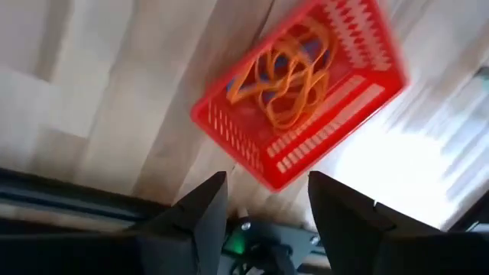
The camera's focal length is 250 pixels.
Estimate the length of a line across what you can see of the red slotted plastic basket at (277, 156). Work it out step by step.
Physical span ≈ 15.5 cm
Edges: (231, 154), (383, 19)
Apparent span = √((383 - 231)² + (154 - 19)²) = 203 px
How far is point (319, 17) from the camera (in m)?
0.216
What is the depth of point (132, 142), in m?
0.239
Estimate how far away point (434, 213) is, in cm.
44.8
